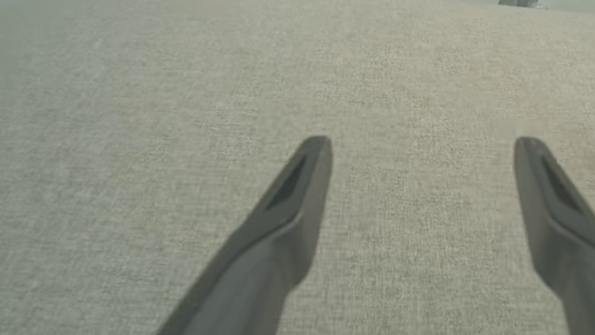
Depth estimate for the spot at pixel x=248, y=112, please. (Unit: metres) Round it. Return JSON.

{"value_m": 0.27}

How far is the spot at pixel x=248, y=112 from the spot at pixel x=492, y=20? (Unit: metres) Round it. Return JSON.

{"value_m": 0.23}

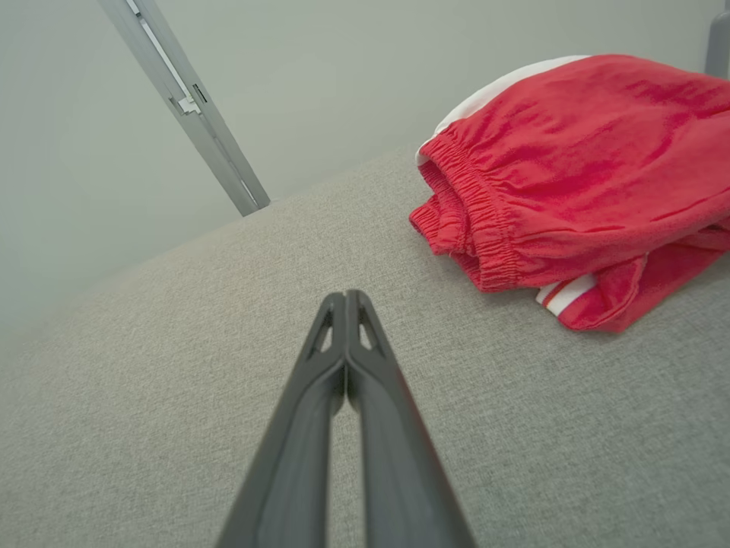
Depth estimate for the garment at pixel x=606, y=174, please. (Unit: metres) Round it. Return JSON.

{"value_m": 0.20}

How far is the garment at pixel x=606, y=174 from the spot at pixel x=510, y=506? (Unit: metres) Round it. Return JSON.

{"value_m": 0.17}

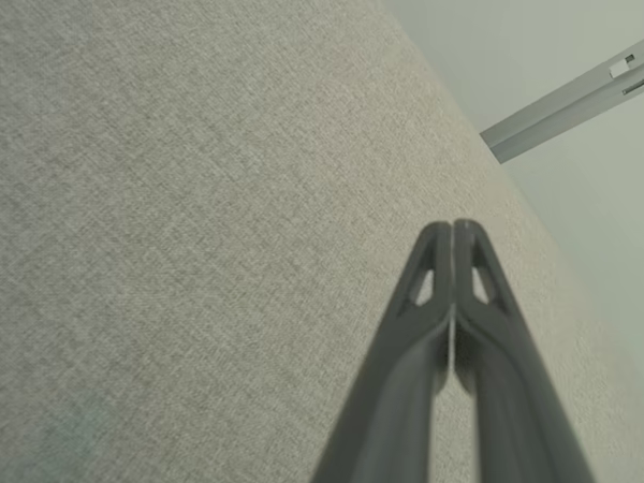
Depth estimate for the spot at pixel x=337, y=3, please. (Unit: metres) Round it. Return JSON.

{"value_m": 0.33}

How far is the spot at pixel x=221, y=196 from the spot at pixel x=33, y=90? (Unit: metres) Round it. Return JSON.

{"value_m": 0.07}

